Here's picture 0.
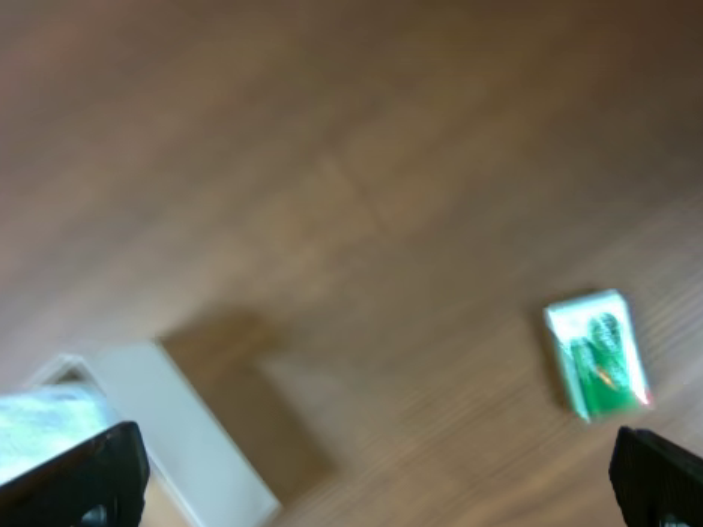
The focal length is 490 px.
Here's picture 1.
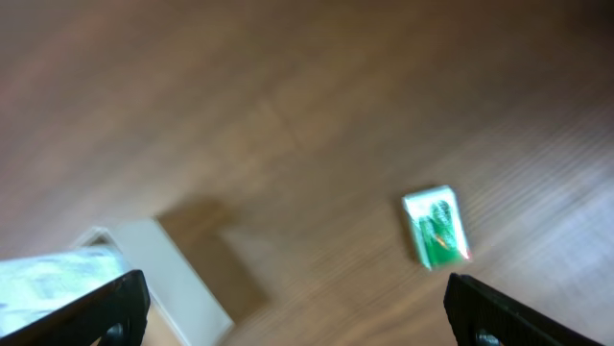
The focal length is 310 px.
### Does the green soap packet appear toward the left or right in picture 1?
right

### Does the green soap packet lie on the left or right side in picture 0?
right

